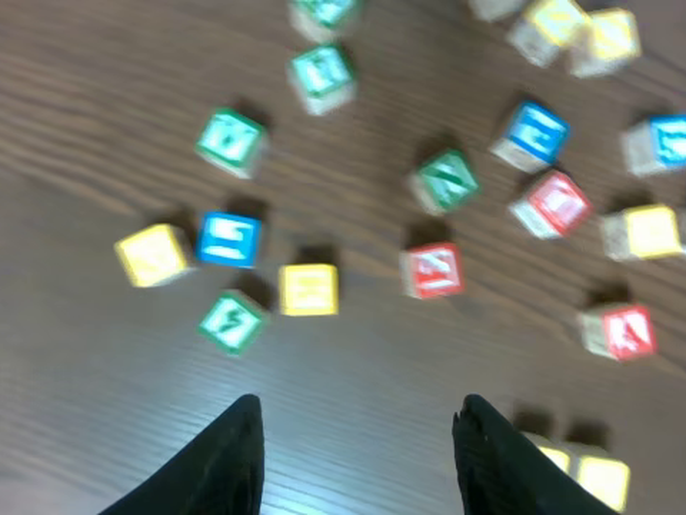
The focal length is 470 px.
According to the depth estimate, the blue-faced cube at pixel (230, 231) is two hundred eighty-two millimetres from the camera.
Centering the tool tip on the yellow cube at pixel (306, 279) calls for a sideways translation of thirty millimetres left.
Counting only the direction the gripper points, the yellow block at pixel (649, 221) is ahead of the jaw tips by two hundred ten millimetres.
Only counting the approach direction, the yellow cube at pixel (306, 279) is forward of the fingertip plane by one hundred seventy-eight millimetres.
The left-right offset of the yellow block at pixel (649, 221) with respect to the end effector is one hundred ninety-one millimetres right.
